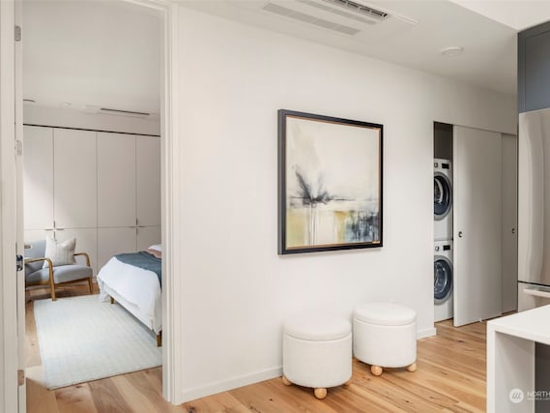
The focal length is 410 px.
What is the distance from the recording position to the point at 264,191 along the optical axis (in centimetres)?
284

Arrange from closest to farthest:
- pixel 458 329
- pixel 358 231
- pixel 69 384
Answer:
pixel 69 384 → pixel 358 231 → pixel 458 329

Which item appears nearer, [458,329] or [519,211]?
[519,211]

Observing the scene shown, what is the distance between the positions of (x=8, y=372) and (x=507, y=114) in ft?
16.2

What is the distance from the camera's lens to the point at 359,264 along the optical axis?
334 cm

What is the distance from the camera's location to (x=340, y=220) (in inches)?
125

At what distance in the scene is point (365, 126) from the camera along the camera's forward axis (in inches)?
131

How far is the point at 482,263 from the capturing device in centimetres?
428

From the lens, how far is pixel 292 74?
9.74ft

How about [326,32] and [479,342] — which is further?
[479,342]

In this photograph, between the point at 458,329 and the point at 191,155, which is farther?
the point at 458,329

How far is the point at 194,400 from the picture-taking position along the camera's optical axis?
2.53 metres

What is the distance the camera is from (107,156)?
639 cm

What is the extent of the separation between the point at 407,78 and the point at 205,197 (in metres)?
2.19

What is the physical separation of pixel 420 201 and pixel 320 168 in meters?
1.22

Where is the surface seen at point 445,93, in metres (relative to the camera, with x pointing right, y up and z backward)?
(1.62, 1.07, -3.93)

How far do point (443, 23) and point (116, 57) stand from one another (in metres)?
2.86

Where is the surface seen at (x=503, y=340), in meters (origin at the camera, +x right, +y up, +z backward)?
(0.69, -0.41, -1.26)

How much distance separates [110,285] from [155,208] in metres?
2.46

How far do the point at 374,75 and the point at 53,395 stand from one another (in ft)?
10.8

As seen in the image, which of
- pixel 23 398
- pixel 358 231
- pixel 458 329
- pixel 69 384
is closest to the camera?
pixel 23 398

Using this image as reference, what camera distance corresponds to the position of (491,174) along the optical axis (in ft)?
14.4

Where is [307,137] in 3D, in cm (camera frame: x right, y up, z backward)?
(24, 50, -300)
